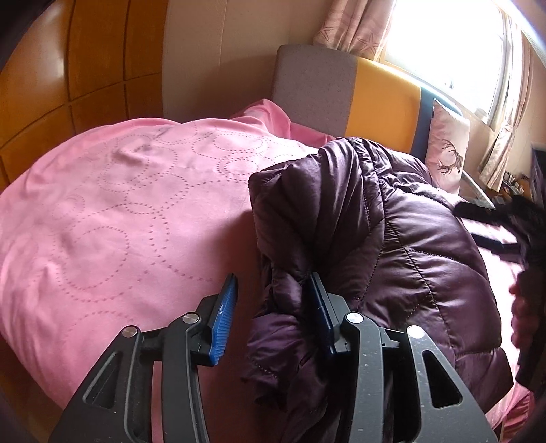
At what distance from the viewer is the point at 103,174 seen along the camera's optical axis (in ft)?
0.945

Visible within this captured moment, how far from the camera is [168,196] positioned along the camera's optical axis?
10.42 inches

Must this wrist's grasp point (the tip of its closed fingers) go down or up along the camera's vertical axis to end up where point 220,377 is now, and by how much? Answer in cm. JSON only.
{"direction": "down", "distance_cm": 7.2}

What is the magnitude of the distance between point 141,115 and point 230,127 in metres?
0.999

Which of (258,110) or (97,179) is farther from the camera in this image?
(258,110)

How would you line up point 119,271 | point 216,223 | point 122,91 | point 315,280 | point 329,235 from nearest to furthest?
point 315,280, point 329,235, point 119,271, point 216,223, point 122,91

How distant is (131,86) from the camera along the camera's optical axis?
784mm

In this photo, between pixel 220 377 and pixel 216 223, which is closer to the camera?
pixel 220 377

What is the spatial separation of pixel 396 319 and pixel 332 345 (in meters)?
0.076

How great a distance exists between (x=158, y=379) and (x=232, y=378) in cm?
5.7

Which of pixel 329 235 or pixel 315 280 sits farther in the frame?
pixel 329 235

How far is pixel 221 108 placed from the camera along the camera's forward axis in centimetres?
117.1

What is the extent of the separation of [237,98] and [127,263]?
49.78 inches

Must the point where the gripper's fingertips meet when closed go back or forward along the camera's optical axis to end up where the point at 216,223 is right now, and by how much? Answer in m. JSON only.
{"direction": "forward", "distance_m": 0.107}

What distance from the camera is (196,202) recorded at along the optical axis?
0.854 feet

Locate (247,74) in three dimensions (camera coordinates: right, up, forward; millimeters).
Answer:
(-154, 926, 1013)

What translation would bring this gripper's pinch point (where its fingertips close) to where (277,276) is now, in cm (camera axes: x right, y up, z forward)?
(0.3, 0.4, 0.0)

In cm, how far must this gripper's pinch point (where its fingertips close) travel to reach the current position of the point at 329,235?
4.9

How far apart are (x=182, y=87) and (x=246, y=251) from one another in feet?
4.707

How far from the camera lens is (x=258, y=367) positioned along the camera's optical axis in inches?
3.95

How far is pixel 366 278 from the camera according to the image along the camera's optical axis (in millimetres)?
132

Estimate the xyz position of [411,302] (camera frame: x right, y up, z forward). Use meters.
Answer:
(0.092, -0.049, 0.112)

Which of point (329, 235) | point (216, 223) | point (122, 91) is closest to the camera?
point (329, 235)

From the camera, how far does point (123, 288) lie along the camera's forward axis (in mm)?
155

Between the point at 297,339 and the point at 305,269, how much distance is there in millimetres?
47

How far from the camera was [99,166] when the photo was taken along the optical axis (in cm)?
30.7

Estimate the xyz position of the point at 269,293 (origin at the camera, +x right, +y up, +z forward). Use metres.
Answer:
(-0.003, -0.042, 0.131)
